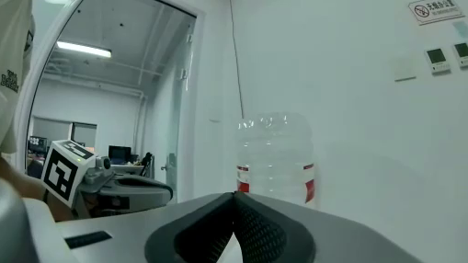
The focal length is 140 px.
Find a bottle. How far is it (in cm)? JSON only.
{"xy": [276, 157], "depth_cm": 33.5}
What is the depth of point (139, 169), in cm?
291.2
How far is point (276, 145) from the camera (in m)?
0.340
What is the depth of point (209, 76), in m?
0.971
